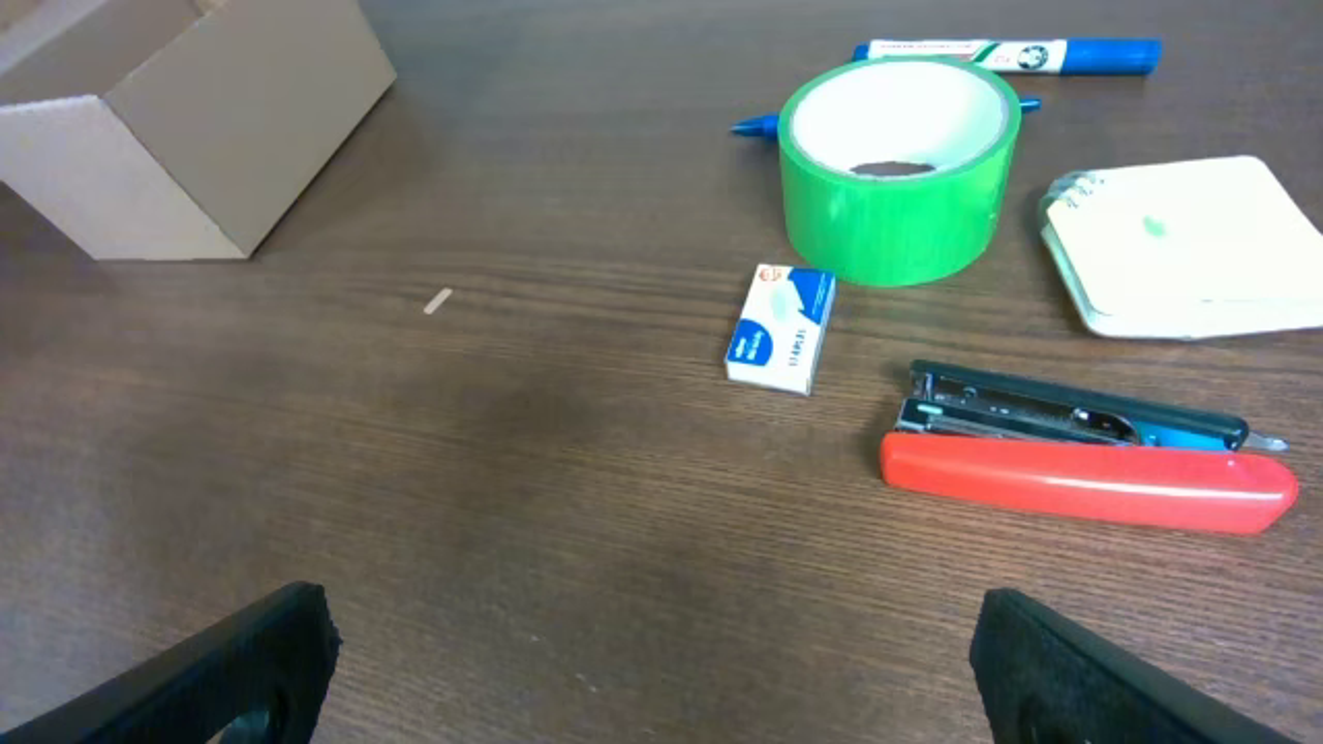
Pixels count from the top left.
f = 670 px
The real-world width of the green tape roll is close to 3 inches.
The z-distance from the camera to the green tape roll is 10 inches.
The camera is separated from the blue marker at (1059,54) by 13 inches.
